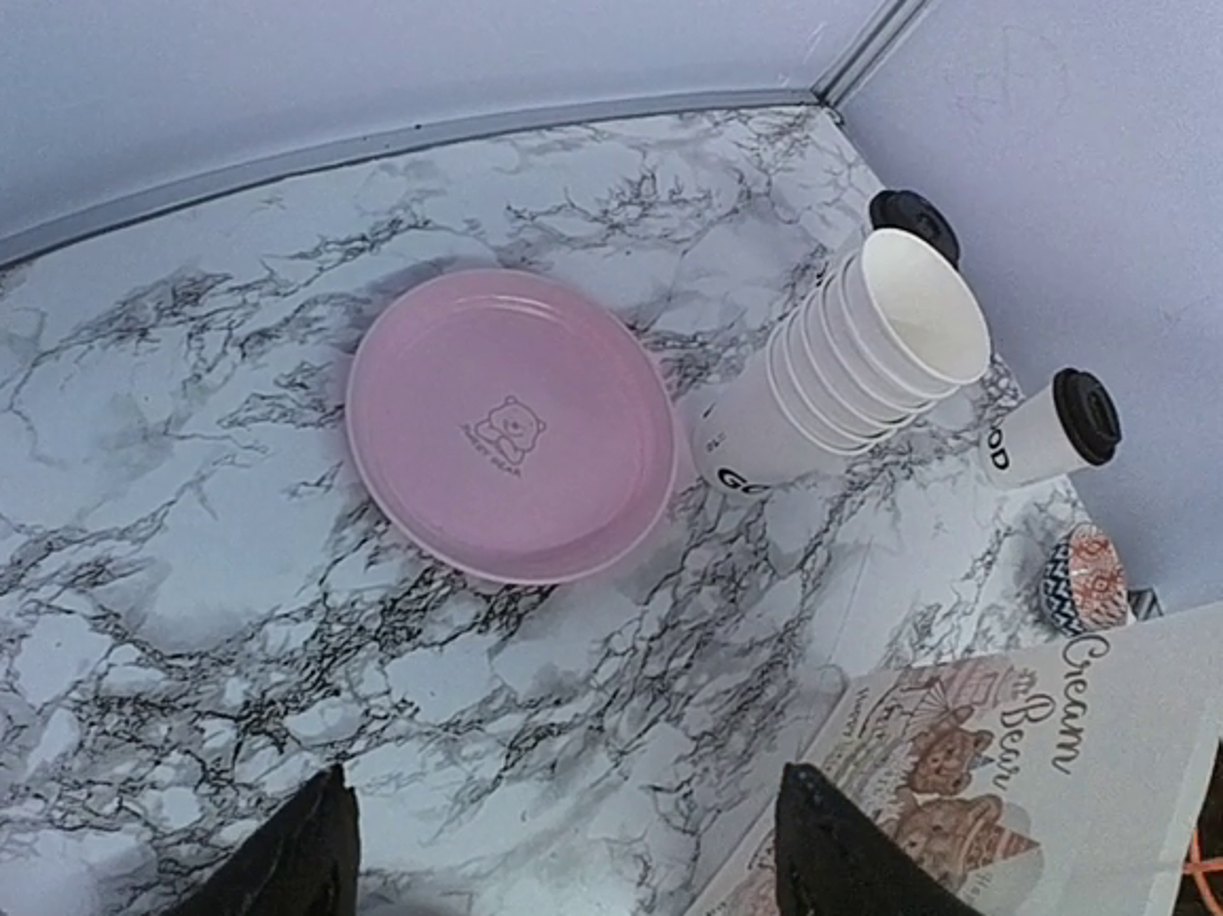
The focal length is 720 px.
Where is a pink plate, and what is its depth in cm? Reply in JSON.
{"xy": [510, 417], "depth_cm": 42.8}
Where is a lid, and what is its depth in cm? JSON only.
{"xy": [1088, 417], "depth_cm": 47.5}
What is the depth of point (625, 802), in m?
0.362
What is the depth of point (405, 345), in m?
0.414
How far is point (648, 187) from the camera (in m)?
0.563
